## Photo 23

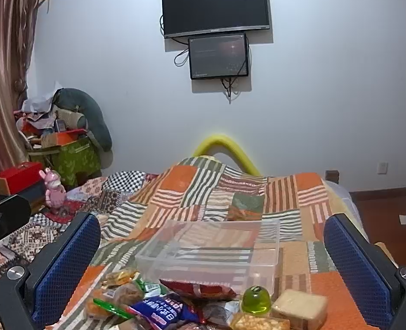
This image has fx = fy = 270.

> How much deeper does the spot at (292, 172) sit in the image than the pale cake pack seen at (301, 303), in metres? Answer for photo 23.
1.51 meters
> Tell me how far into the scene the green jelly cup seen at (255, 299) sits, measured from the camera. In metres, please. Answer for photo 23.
0.38 meters
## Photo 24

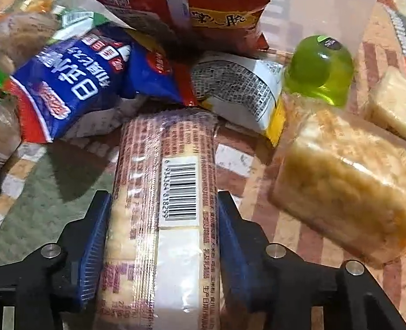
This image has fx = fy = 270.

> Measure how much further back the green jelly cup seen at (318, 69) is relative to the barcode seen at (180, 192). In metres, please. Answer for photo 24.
0.03 meters
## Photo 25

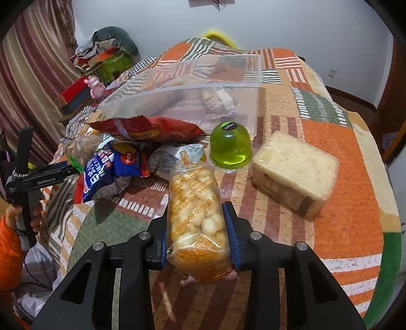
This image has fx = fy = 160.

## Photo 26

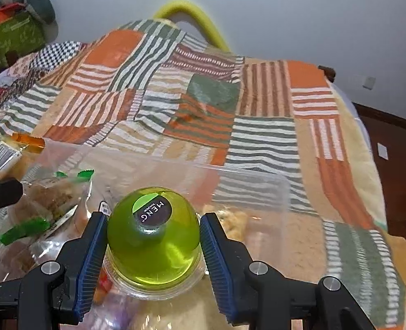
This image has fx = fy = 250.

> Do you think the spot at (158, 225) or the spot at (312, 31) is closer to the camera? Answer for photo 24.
the spot at (158, 225)
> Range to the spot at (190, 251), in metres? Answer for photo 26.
0.11 meters
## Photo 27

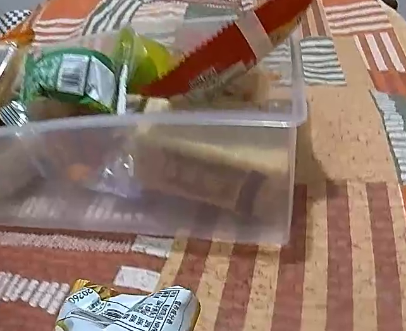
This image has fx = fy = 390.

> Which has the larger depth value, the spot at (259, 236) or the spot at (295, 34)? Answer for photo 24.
the spot at (295, 34)
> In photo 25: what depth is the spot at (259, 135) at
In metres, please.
0.19 meters
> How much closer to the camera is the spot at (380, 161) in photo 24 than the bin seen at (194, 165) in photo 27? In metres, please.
0.07 meters
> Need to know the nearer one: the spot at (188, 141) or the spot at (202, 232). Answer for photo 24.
the spot at (202, 232)
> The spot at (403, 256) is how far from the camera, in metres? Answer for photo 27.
0.17 meters
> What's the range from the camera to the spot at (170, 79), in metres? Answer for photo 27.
0.17 meters
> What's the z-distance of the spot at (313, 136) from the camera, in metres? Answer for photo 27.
0.25 meters
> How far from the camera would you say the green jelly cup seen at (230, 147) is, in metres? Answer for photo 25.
0.15 meters
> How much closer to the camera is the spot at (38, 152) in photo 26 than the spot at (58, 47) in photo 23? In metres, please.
1.76 meters
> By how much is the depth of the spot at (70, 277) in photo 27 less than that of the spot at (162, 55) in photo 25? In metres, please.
0.45 meters
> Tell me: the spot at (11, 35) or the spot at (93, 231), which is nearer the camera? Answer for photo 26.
the spot at (93, 231)
